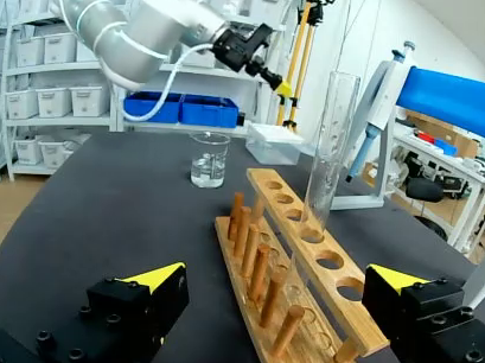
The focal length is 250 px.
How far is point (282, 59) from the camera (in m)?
1.721
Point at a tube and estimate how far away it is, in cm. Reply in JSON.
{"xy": [342, 86], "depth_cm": 14.3}
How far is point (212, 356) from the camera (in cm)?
15.7
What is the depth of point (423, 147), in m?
1.658
